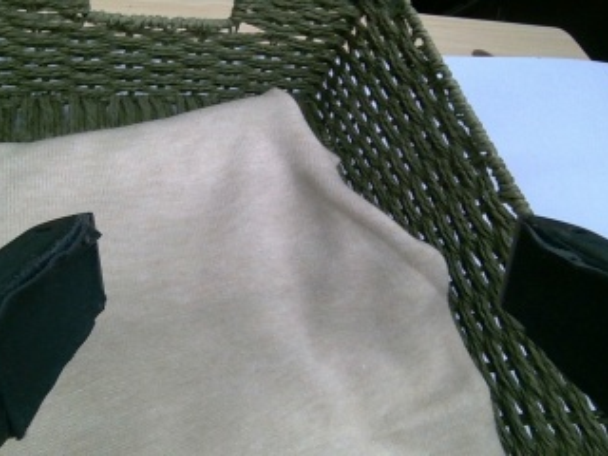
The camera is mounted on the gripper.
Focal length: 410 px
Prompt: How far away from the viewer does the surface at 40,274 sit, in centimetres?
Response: 6.7 cm

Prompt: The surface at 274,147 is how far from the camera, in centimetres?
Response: 23.4 cm

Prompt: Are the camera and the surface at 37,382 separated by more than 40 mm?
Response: yes

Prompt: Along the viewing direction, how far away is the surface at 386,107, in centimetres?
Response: 26.5 cm

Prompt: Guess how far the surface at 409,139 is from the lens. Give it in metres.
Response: 0.252 m

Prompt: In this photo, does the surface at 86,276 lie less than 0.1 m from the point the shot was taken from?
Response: yes

